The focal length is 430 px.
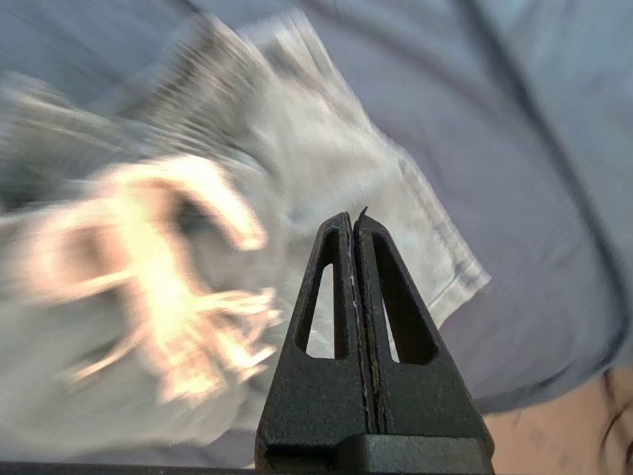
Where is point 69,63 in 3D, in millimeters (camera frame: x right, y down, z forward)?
(-225, -159, 388)

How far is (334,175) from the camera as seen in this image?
361 millimetres

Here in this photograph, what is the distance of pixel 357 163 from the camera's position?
37.7cm

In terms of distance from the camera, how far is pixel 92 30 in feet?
1.324

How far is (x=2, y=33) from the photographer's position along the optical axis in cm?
37.5

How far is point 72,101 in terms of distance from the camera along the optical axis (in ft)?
1.237

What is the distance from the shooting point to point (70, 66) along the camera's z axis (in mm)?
387

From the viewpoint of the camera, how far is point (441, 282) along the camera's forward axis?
387 millimetres

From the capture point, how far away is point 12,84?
1.196 feet

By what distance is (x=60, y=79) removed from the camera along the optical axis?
1.248ft

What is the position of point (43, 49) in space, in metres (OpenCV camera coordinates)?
(-0.246, -0.169, 0.383)
